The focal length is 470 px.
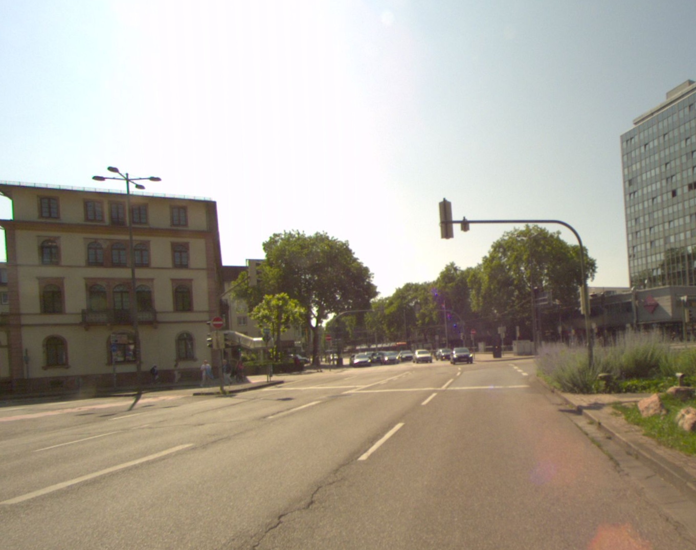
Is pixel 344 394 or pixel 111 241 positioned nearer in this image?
pixel 344 394

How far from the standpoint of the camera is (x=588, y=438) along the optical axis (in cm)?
684

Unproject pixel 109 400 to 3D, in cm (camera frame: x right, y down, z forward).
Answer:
(-1175, 673, 2735)

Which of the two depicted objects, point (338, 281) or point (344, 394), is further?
point (338, 281)

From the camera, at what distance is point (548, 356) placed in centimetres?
1455

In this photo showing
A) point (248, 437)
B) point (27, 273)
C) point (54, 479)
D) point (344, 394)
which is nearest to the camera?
point (54, 479)

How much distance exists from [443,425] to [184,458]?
463 centimetres

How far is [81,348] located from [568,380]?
41.4 metres

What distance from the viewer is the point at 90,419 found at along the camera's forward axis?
18.3 meters

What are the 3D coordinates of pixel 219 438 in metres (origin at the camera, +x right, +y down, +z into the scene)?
(-2.46, 3.34, 10.03)

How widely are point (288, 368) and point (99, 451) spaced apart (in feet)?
123

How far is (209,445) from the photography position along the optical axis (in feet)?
30.5

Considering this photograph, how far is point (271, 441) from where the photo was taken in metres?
9.05

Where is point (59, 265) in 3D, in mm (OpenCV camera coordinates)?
(-21369, -191, 44040)

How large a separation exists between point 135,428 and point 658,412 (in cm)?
1306

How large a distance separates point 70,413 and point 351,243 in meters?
50.2

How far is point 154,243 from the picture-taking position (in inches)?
1801

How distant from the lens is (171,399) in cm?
2443

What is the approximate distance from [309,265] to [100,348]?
3218cm

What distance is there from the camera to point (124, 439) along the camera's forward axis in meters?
11.6

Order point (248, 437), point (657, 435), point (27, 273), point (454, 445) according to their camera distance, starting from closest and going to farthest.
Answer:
point (657, 435) → point (454, 445) → point (248, 437) → point (27, 273)

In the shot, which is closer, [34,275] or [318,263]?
[34,275]

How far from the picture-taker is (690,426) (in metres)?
5.11
